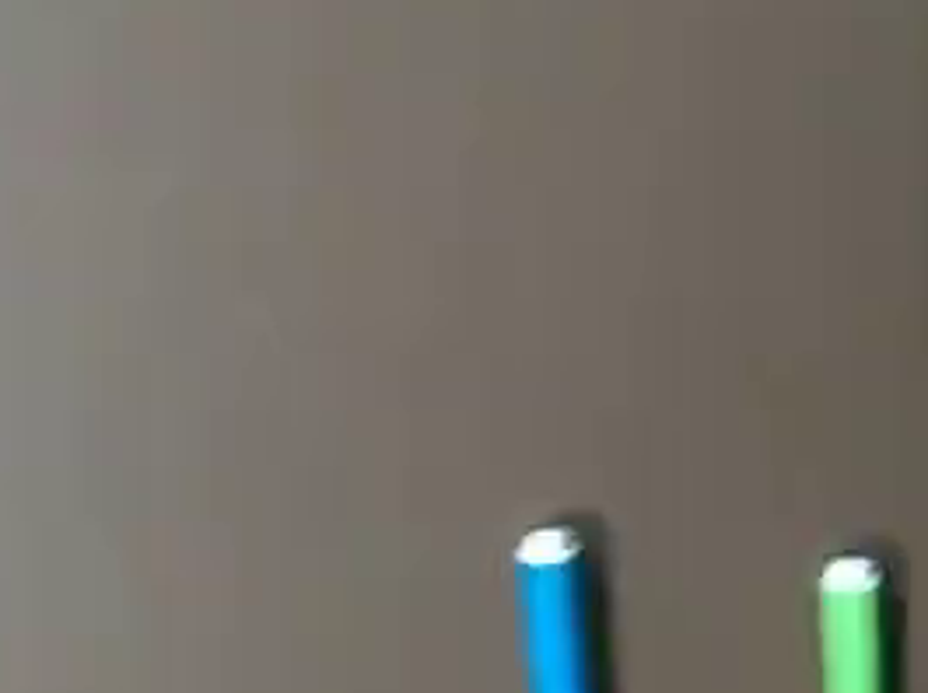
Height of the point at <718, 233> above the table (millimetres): 0
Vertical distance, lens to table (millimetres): 339
